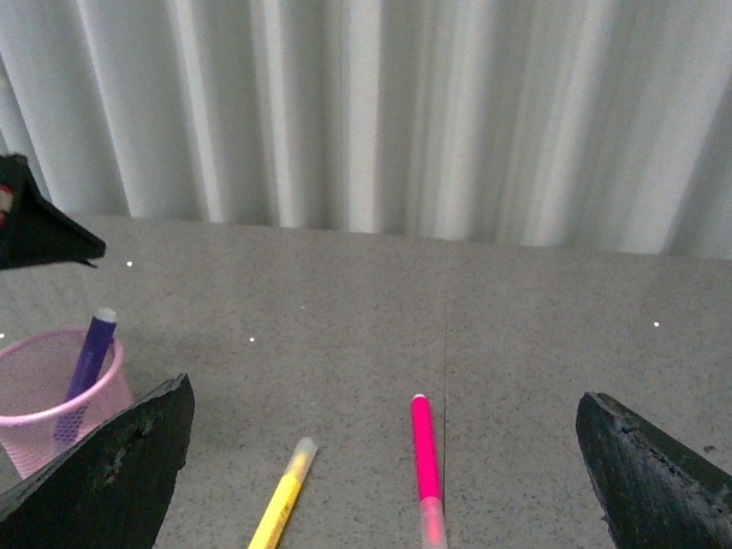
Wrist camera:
The pink pen seen at <432, 511> lies roughly 0.25 metres from the fingertips.
Measured sideways from the fingers, the position of the yellow marker seen at <263, 543> is 0.06 metres to the left.
Only counting the approach direction, the yellow marker seen at <263, 543> is forward of the fingertip plane by 0.10 metres.
